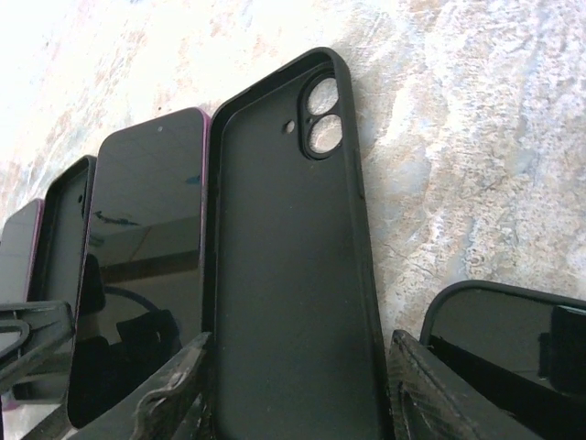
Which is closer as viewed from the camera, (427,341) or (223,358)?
(427,341)

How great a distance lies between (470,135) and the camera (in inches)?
4.34

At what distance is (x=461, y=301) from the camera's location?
0.097 metres

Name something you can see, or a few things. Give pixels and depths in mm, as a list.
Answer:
- cased phone (513, 348): 89 mm
- purple phone (146, 266): 172 mm
- empty black case (288, 275): 133 mm

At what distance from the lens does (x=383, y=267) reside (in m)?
0.115

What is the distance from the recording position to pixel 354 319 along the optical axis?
0.114 metres

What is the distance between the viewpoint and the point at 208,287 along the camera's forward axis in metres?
0.147

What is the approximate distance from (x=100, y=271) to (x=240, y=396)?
0.366 ft

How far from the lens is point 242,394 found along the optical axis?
129 mm

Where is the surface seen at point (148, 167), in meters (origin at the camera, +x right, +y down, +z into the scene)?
(-0.079, -0.028, 0.191)

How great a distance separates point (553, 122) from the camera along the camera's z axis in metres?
0.098

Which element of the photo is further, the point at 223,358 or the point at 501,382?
the point at 223,358

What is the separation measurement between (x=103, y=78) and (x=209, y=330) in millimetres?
245

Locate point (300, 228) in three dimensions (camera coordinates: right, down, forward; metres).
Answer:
(0.002, 0.003, 0.135)

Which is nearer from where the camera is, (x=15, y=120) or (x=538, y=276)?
(x=538, y=276)

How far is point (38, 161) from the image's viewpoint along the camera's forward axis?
0.322m

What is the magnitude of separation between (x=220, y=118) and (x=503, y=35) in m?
0.117
